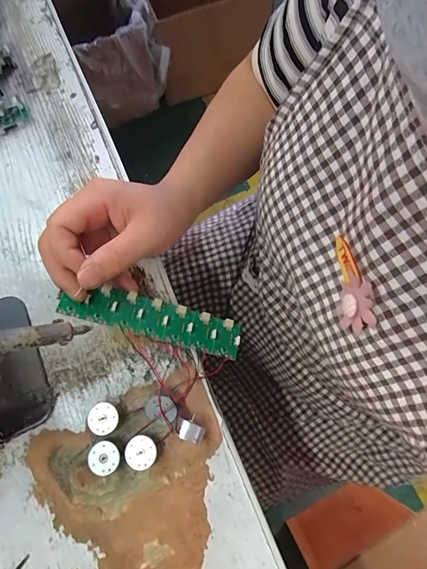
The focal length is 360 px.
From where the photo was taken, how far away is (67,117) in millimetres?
365

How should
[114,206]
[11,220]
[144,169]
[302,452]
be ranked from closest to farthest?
[114,206]
[11,220]
[302,452]
[144,169]

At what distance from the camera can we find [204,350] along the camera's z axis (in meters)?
0.270

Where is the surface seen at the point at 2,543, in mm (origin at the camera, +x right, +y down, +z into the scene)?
(-148, 181, 250)

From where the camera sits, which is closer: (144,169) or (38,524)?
(38,524)

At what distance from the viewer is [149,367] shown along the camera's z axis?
0.952 feet

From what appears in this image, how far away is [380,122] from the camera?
202 millimetres

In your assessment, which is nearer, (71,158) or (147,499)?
(147,499)

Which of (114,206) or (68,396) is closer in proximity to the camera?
(114,206)

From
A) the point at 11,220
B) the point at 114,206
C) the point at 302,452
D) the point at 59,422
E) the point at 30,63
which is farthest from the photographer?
the point at 302,452

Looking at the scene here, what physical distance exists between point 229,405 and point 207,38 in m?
1.133

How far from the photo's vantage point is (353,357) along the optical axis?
240 millimetres

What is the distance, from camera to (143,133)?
1.197 m

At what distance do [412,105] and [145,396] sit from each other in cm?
25.6

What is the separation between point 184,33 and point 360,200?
1048 mm

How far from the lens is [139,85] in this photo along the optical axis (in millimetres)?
1075

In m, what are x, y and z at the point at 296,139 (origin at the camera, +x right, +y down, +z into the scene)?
(0.061, -0.105, 0.260)

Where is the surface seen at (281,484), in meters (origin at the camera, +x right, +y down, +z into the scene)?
(0.084, 0.249, 0.445)

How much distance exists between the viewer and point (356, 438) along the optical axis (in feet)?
1.430

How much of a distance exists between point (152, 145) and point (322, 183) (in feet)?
3.737

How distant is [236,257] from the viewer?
0.454m

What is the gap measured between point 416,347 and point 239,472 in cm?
15.4

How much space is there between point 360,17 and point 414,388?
0.719ft
